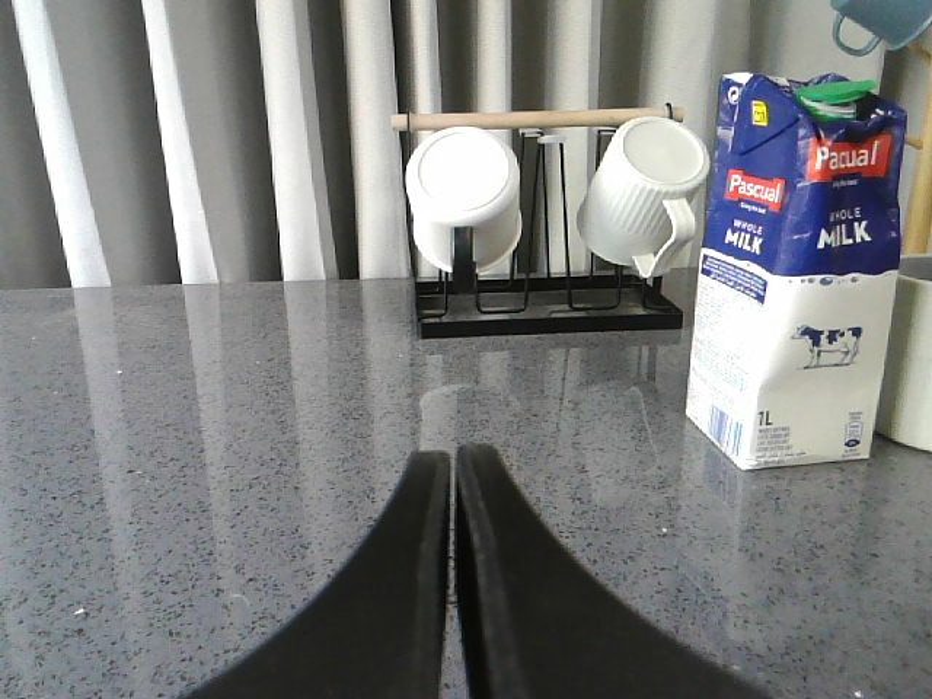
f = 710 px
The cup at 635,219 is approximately 3.2 inches in width.
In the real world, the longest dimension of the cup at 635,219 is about 4.6 inches.
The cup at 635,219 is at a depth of 21.6 inches.
